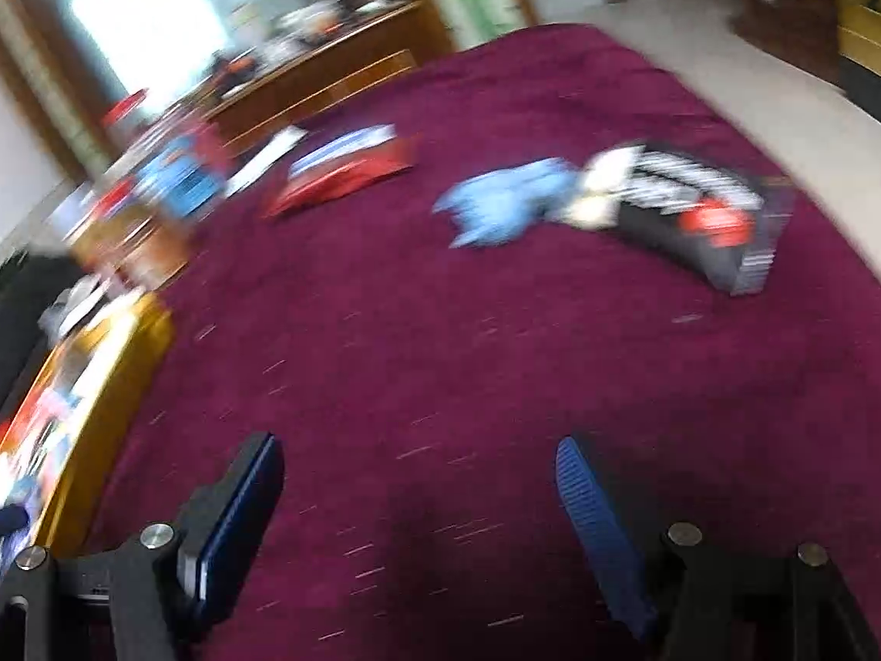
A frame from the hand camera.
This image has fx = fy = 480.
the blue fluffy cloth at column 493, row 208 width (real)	4 cm
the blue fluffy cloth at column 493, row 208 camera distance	29 cm
